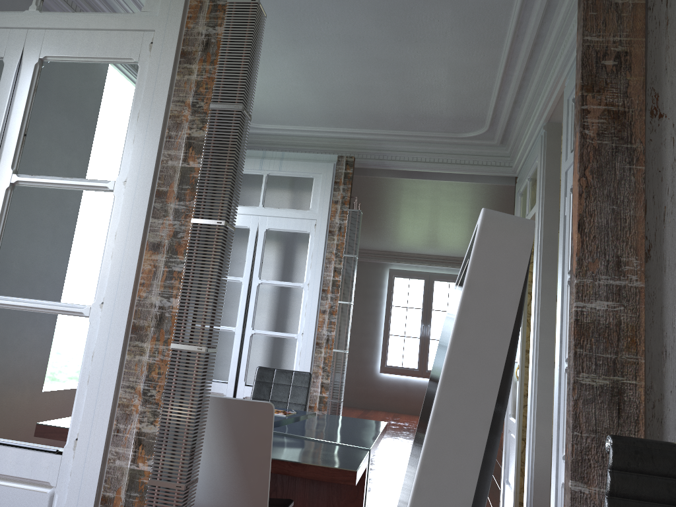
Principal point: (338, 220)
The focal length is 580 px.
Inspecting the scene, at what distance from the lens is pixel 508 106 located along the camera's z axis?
4298 mm

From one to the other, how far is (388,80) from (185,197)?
2.54 meters

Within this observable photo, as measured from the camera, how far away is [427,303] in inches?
439

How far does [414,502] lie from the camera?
224 millimetres

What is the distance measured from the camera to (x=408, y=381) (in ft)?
36.1

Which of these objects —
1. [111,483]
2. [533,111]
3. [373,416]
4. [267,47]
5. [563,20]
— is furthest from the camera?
[373,416]

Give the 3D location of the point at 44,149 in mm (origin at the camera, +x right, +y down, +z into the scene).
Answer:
(-1055, -256, 2101)

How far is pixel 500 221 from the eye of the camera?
0.81 ft

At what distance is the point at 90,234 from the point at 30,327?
1.20 feet

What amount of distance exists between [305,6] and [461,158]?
8.01ft

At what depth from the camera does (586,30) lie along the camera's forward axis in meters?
1.75

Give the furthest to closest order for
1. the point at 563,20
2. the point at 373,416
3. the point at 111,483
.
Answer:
the point at 373,416 > the point at 563,20 > the point at 111,483

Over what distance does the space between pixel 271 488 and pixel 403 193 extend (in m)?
4.67

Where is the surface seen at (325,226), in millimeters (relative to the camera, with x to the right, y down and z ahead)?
(-112, 46, 5085)

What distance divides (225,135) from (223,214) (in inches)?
10.6

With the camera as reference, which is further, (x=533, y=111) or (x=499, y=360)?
(x=533, y=111)

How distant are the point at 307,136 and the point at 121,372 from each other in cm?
384

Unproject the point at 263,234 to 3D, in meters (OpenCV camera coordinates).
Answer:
(-0.66, 0.12, 5.17)

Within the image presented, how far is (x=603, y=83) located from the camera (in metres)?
1.71

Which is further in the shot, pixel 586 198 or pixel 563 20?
pixel 563 20

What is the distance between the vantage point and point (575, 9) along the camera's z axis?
292 cm

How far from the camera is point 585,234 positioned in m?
1.62

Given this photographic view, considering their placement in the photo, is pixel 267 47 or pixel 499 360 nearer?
pixel 499 360
